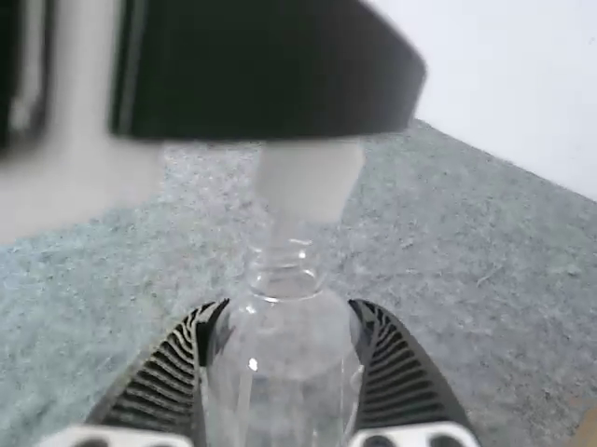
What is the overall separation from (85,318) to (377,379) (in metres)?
0.23

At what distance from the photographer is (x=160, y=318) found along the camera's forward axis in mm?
262

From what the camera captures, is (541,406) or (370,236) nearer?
(541,406)

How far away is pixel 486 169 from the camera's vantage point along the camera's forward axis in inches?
16.38

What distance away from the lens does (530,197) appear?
1.286 ft

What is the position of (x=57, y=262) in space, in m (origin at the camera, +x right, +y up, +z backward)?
(-0.171, -0.026, -0.291)

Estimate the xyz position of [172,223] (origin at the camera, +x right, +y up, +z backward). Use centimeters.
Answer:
(-10.2, 0.1, -32.0)

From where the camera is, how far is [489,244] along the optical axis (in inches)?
13.57

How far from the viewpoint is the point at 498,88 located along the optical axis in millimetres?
422

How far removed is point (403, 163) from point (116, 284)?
0.897 ft

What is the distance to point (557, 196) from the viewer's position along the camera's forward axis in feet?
1.30

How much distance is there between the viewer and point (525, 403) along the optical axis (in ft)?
0.80

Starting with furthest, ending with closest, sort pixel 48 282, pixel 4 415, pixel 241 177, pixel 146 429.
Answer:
pixel 241 177 > pixel 48 282 > pixel 4 415 > pixel 146 429

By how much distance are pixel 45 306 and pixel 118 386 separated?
223mm

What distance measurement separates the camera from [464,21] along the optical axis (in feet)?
1.34

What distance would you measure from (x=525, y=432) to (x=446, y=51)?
13.99 inches

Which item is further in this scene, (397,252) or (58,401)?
(397,252)

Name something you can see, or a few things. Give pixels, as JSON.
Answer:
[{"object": "clear bottle", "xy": [279, 387]}]
